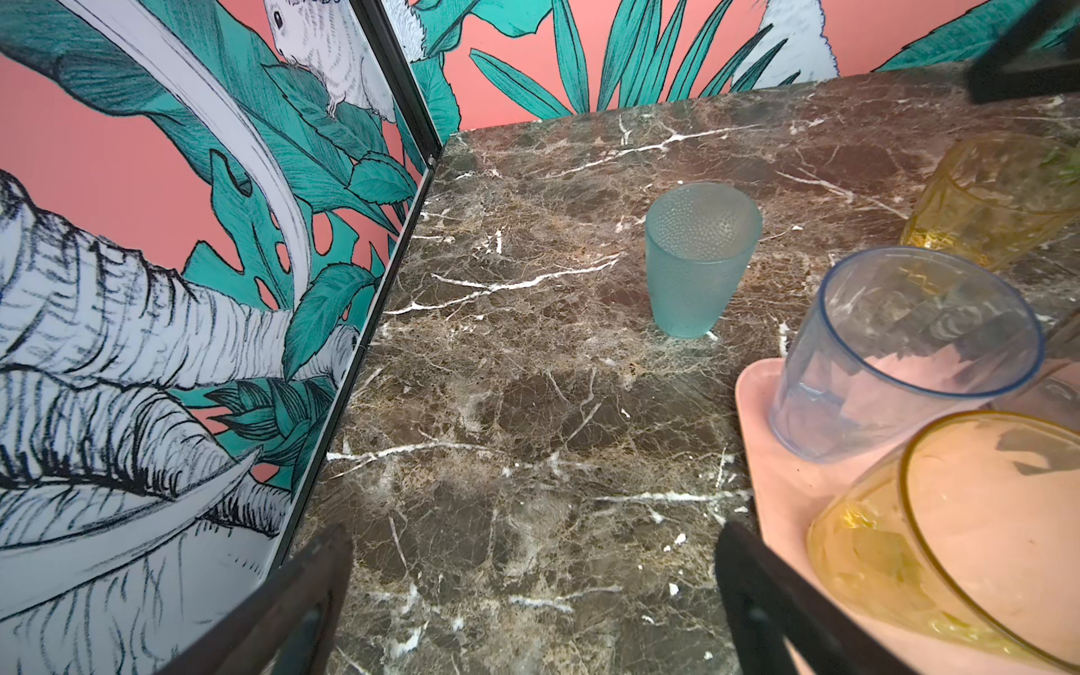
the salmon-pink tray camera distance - 0.276m
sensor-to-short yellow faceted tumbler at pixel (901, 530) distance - 0.149m
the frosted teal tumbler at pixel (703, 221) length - 0.123m
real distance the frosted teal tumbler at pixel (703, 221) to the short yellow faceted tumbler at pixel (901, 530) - 0.198m
